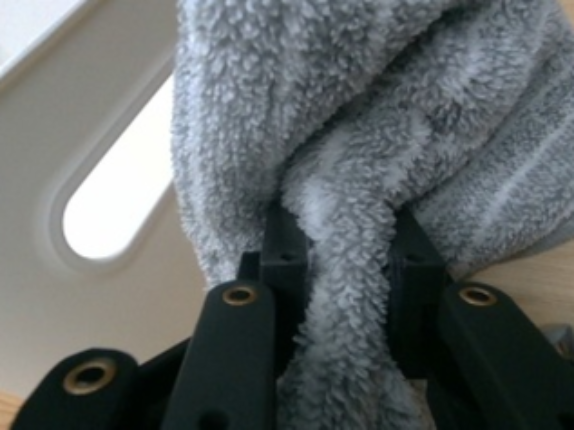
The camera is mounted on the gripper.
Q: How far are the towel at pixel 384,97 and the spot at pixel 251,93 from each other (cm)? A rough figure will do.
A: 3 centimeters
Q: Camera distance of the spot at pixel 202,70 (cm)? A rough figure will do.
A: 7 centimeters
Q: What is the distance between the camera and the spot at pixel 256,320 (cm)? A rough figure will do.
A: 7 centimeters
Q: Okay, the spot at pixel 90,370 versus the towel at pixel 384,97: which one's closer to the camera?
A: the spot at pixel 90,370
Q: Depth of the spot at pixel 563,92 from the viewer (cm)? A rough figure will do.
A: 9 centimeters
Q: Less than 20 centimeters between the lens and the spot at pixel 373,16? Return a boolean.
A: true
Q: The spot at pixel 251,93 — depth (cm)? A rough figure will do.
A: 7 centimeters
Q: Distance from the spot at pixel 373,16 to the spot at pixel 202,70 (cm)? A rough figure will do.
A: 3 centimeters
